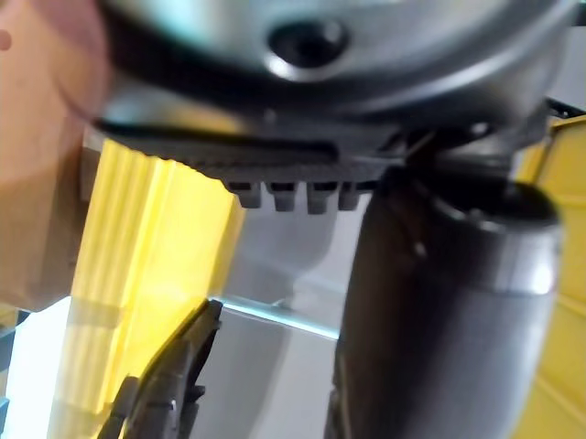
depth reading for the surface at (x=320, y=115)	4.5 centimetres
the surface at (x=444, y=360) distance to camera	4.9 centimetres
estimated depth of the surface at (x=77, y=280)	22.5 centimetres
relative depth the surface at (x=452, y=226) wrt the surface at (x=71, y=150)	-36.5 centimetres
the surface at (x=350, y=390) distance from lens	7.3 centimetres
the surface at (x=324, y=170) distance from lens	6.6 centimetres
